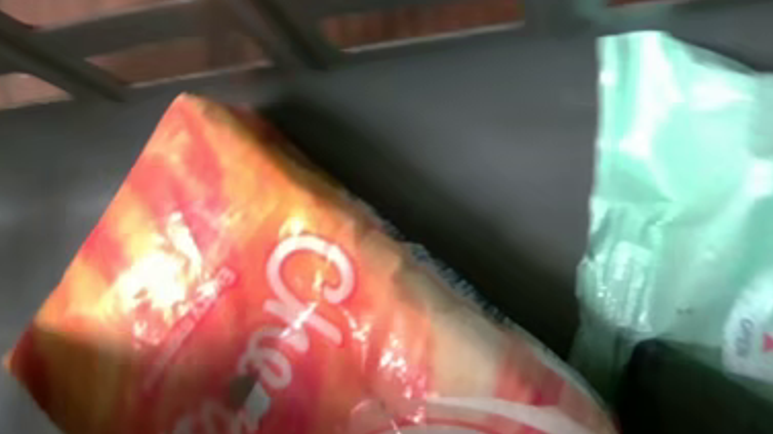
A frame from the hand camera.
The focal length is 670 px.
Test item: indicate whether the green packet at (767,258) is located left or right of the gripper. Right for the green packet at (767,258).
